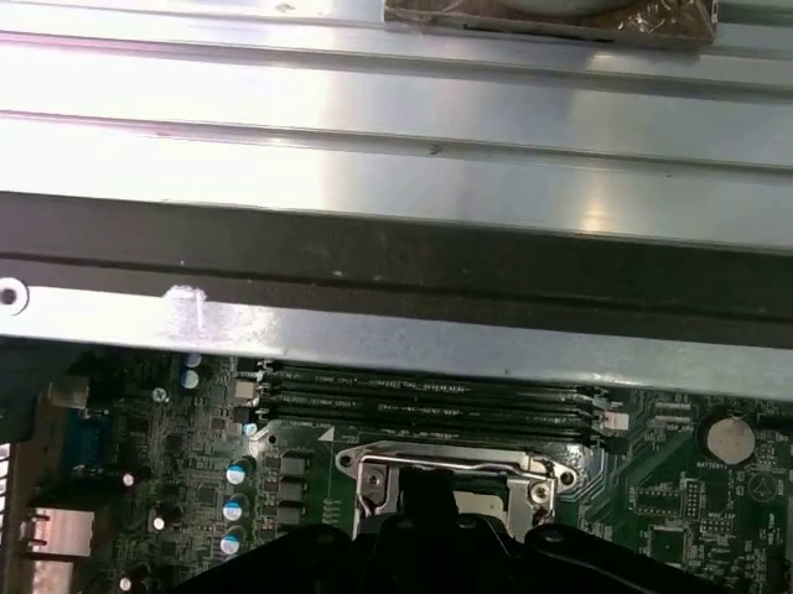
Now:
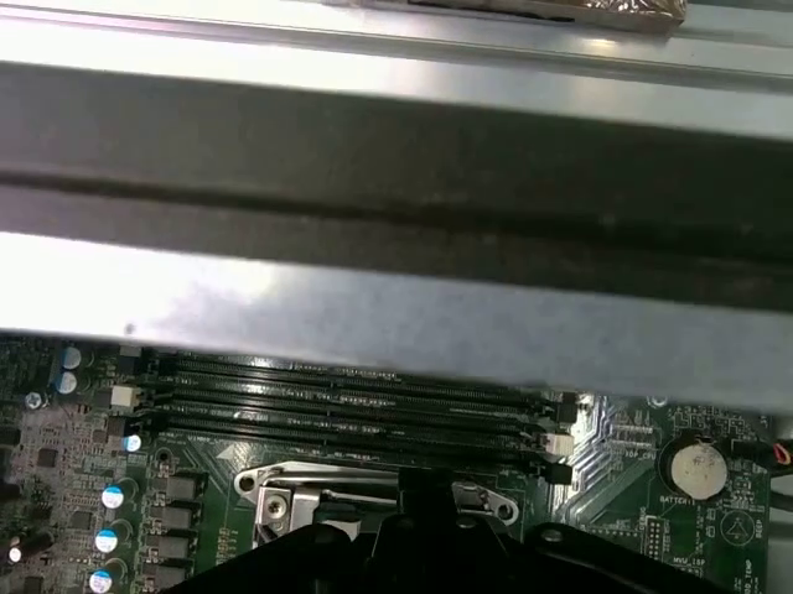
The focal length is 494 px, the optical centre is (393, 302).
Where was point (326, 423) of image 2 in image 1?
[412, 408]
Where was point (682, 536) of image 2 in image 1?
[715, 495]
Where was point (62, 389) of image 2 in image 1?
[187, 384]
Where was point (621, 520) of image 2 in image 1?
[664, 483]
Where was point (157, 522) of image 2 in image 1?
[271, 495]
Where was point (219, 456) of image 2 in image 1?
[321, 438]
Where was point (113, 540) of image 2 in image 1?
[238, 510]
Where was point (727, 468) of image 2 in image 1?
[755, 437]
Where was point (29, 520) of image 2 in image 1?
[161, 495]
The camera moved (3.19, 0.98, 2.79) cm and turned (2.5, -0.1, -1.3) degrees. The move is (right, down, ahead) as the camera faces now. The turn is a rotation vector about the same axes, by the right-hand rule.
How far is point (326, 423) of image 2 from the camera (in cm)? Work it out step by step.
Match in image 1: (412, 408)
Lens distortion: small
With the camera's turn undone = (412, 408) rotated by (-2.5, 0.1, 1.3) degrees = (410, 431)
Disparity in x = 410 − 326 = 84 px
Pixels from centre = 410 − 393 = 17 px
Depth = (focal length × move right − pixels from centre × move ahead) ÷ disparity = (494 × 3.19 − 17 × 2.79) ÷ 84 = (1575.86 − 47.43) ÷ 84 = 1528.43 ÷ 84 = 18.2 cm
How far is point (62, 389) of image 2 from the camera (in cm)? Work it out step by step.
Match in image 1: (187, 384)
Lens distortion: small
With the camera's turn undone = (187, 384) rotated by (-2.5, 0.1, 1.3) degrees = (184, 402)
Disparity in x = 184 − 62 = 122 px
Pixels from centre = 184 − 393 = -209 px
Depth = (focal length × move right − pixels from centre × move ahead) ÷ disparity = (494 × 3.19 − (-209) × 2.79) ÷ 122 = (1575.86 − (-583.11)) ÷ 122 = 2158.97 ÷ 122 = 17.7 cm
